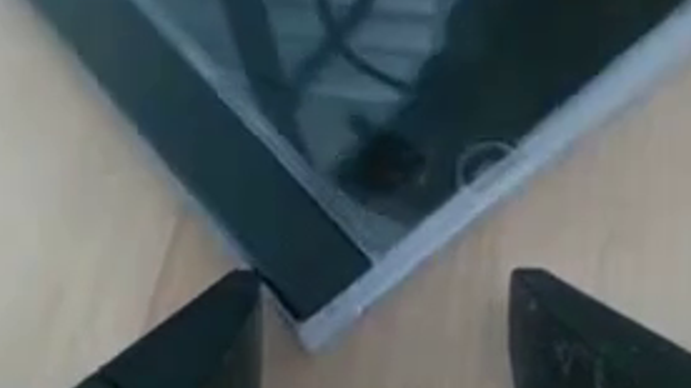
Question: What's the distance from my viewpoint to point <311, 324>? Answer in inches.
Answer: roughly 4.2 in

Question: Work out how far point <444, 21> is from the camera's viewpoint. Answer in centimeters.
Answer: roughly 12.5 cm

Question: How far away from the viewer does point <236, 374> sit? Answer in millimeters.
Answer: roughly 82 mm

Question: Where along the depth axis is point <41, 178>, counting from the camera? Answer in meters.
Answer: roughly 0.120 m

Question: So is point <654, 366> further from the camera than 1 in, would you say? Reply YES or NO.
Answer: YES

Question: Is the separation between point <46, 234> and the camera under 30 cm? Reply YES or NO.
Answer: YES

